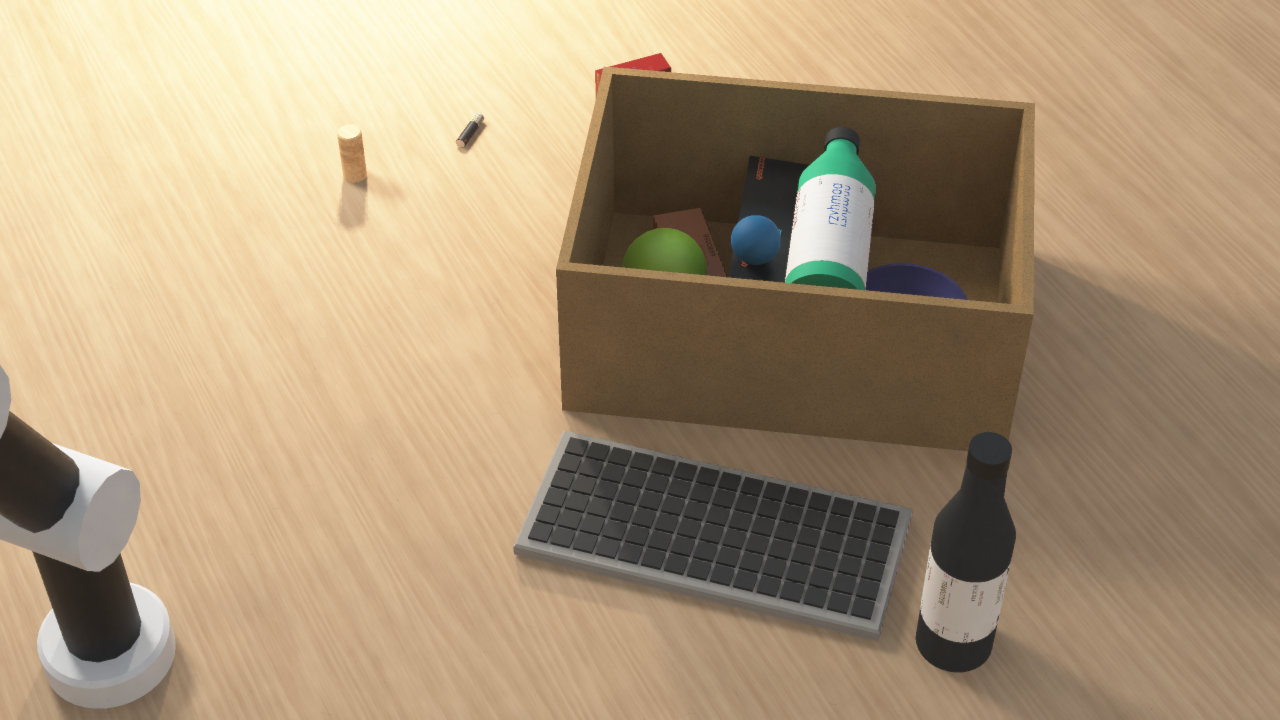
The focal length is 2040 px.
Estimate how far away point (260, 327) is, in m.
1.830
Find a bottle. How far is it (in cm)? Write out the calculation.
Position in the image: (968, 562)
Endpoints: (931, 545), (1011, 559)
Apparent span = sqrt((1011 - 931)^2 + (559 - 545)^2) = 81 px
Actual span ≈ 5.8 cm
Depth = focal length * actual span / apparent span = 2040 * 5.8 / 81 = 146.1 cm
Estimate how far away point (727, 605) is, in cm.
162.0
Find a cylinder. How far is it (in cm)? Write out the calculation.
Position in the image: (352, 153)
Endpoints: (348, 125), (355, 182)
Apparent span = sqrt((355 - 348)^2 + (182 - 125)^2) = 57 px
Actual span ≈ 5.8 cm
Depth = focal length * actual span / apparent span = 2040 * 5.8 / 57 = 207.6 cm
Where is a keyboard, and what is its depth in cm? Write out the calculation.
Position in the image: (717, 534)
Endpoints: (538, 489), (895, 575)
Apparent span = sqrt((895 - 538)^2 + (575 - 489)^2) = 367 px
Actual span ≈ 30.0 cm
Depth = focal length * actual span / apparent span = 2040 * 30.0 / 367 = 166.8 cm
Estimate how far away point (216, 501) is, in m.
1.693
